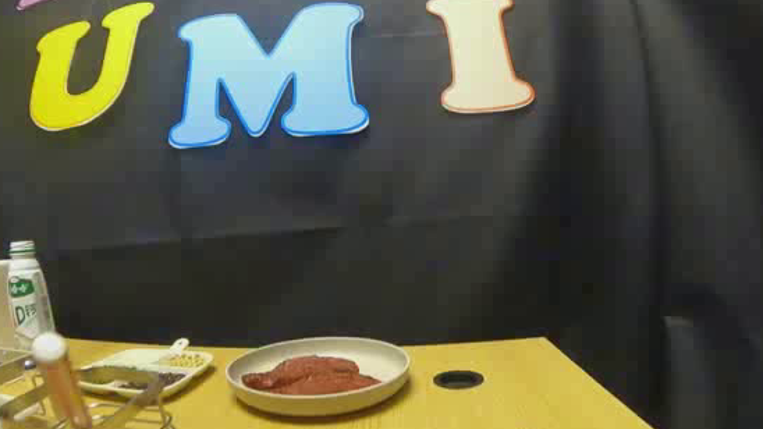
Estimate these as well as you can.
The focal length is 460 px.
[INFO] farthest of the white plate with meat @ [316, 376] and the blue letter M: the blue letter M
